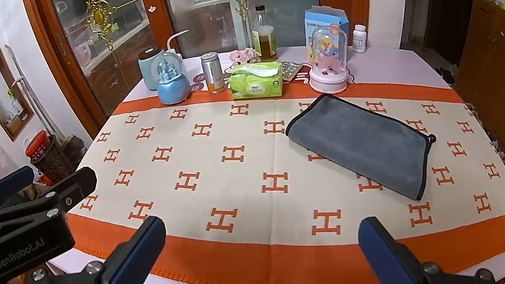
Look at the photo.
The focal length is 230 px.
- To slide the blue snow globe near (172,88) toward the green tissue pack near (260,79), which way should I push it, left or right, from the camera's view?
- right
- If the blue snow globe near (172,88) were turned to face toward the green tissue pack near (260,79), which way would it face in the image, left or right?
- right
